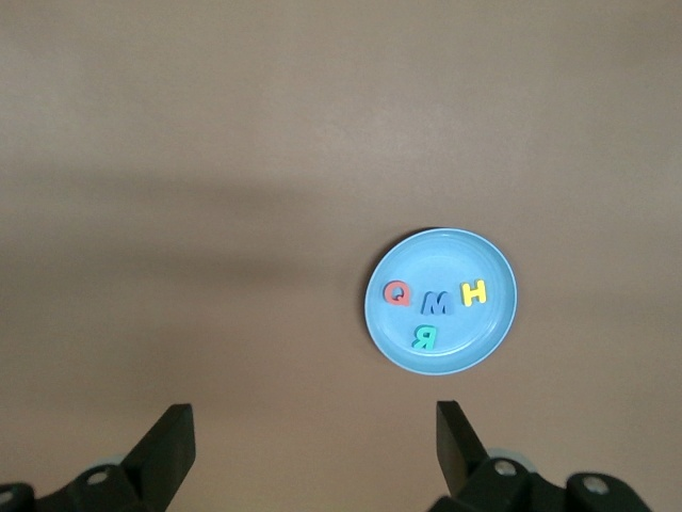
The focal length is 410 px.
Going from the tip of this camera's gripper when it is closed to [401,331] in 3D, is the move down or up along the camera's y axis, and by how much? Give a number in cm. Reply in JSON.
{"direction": "down", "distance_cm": 3.8}

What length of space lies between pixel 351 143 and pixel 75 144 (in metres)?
0.327

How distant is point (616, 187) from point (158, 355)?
638mm

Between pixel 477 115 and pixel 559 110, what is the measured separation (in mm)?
103

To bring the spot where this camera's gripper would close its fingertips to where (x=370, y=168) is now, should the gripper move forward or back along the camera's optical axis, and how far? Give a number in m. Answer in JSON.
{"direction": "forward", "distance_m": 0.343}

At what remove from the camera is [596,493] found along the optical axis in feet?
0.301

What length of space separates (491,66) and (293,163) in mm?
263

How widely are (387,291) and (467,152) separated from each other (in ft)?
0.659

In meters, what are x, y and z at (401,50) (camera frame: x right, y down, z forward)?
(0.068, -0.242, 0.479)

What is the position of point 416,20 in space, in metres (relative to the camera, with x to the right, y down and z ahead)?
(0.084, -0.273, 0.473)

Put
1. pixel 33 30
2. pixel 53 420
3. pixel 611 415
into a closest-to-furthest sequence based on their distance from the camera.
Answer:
pixel 33 30, pixel 53 420, pixel 611 415

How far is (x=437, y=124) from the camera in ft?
1.639

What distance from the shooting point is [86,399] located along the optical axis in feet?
1.817

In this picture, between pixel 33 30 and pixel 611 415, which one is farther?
pixel 611 415

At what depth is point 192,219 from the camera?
509mm

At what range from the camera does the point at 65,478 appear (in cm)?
57.8

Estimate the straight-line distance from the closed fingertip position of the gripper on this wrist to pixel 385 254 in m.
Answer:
0.379

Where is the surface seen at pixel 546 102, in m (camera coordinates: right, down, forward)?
(0.248, -0.189, 0.501)

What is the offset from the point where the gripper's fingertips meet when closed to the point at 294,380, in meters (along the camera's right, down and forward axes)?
(-0.056, 0.108, 0.400)

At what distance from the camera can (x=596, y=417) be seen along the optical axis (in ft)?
1.975

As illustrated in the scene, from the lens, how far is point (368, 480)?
1.989 feet

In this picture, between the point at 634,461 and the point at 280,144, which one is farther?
the point at 634,461

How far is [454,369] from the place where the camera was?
548mm

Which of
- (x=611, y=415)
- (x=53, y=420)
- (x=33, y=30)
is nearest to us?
(x=33, y=30)

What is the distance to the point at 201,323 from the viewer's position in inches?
21.22

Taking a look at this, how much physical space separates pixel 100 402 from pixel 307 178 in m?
0.413
